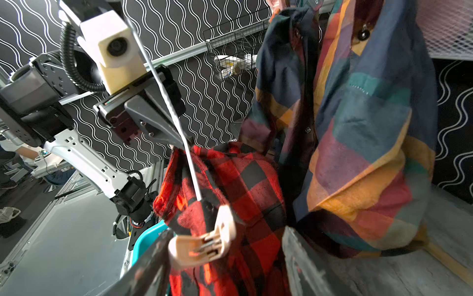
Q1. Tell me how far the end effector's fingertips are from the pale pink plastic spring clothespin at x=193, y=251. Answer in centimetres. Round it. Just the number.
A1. 2

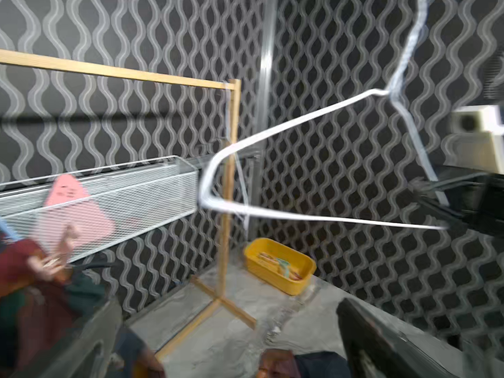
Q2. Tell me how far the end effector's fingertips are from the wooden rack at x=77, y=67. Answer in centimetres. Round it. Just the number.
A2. 31

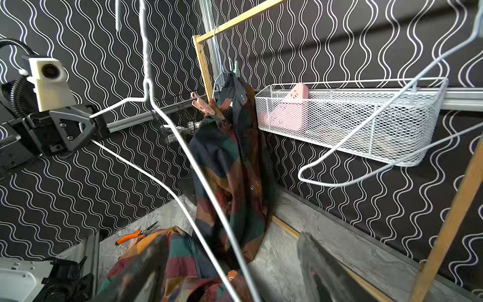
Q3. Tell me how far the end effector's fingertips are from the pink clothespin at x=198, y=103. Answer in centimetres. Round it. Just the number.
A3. 35

